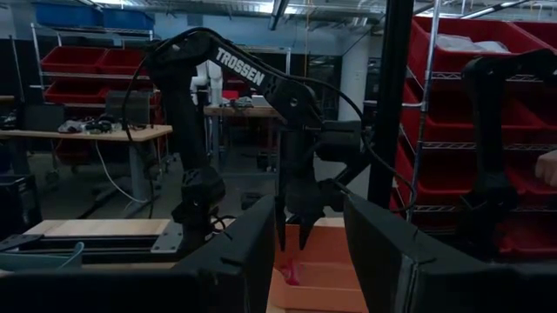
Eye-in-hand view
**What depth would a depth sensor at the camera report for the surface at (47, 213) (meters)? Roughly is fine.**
2.4 m.

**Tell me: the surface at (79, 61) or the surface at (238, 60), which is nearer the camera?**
The surface at (238, 60).

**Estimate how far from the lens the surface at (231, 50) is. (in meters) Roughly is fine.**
0.5 m.

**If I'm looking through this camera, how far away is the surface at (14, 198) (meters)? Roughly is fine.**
1.8 m.

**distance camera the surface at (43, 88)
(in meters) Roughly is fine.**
3.1 m.

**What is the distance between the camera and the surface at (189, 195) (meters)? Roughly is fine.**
0.5 m.

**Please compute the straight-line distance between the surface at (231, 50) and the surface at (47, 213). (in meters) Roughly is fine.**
2.8 m.

